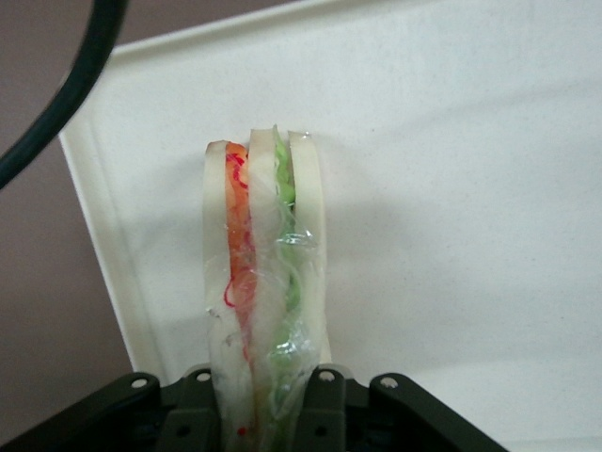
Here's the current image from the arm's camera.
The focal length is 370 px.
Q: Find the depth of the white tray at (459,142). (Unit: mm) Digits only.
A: 175
